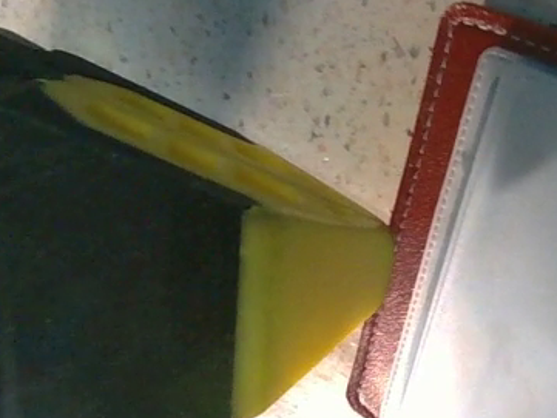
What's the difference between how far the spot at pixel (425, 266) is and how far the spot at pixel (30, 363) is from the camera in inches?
1.8

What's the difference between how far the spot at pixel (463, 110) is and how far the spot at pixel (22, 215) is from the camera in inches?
1.5

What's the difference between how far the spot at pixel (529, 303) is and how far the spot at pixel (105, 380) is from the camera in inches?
0.9

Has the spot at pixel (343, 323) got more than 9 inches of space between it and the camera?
no

